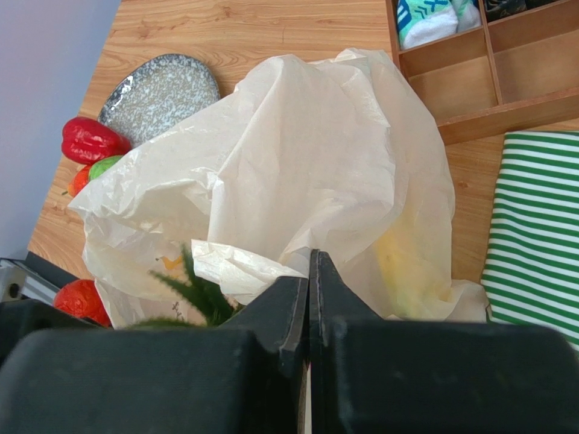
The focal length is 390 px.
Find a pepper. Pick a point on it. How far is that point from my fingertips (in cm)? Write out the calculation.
Where the fingertips would meet: at (307, 260), depth ≈ 14.9 cm
Pepper: at (93, 142), depth ≈ 56.8 cm
Forward = object depth − fingertip depth = 56.8 − 14.9 = 41.9 cm
Right of the fingertips ≈ -31.7 cm
Down from the fingertips ≈ -12.5 cm
Distance = √(forward² + right² + down²) = √(41.9² + (-31.7)² + (-12.5)²) = 54.0 cm
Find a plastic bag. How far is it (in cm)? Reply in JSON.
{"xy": [264, 201], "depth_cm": 16.0}
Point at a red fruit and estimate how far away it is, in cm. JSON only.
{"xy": [76, 299], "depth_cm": 51.5}
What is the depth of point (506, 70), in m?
0.384
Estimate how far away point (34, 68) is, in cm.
66.4
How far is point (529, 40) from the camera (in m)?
0.377
